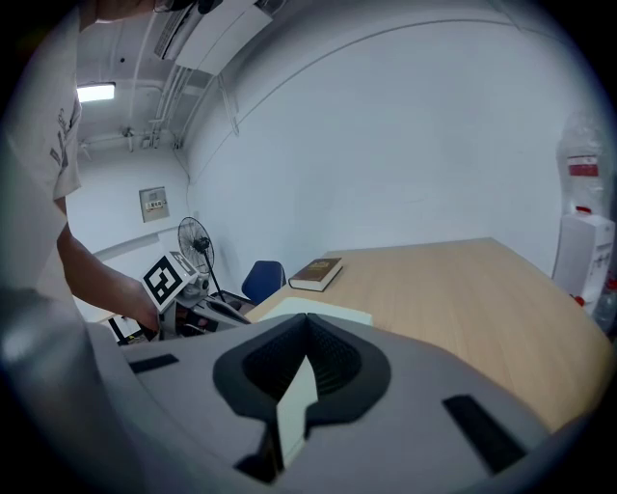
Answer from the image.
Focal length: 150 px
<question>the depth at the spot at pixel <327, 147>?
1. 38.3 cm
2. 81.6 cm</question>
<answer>2</answer>
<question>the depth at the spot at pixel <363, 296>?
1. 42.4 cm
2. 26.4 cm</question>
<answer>1</answer>
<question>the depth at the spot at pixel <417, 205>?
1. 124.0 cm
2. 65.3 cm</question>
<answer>2</answer>
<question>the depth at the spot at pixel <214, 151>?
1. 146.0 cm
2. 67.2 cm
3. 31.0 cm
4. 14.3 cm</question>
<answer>1</answer>
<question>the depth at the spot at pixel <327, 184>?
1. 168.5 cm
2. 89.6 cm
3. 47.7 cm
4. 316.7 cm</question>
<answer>2</answer>
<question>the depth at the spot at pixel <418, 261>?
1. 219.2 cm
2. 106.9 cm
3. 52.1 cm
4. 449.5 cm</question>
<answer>3</answer>
